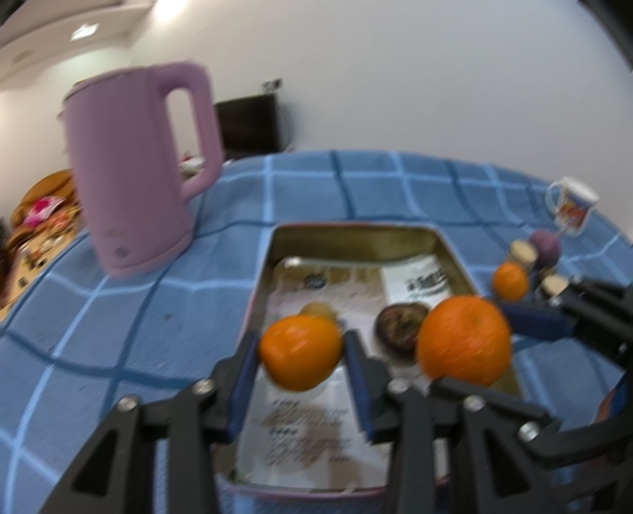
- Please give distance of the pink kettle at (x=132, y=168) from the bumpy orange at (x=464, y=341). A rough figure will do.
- 292mm
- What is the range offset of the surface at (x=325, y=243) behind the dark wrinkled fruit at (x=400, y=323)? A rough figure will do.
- 78mm
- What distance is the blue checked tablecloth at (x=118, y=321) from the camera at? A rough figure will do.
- 177mm
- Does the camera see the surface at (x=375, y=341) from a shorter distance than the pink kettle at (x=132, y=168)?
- yep
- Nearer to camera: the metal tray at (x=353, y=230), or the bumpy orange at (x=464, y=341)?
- the bumpy orange
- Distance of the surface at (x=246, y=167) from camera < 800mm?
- yep
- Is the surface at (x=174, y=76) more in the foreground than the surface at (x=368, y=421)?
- nope
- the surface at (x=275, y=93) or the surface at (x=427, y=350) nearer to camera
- the surface at (x=427, y=350)
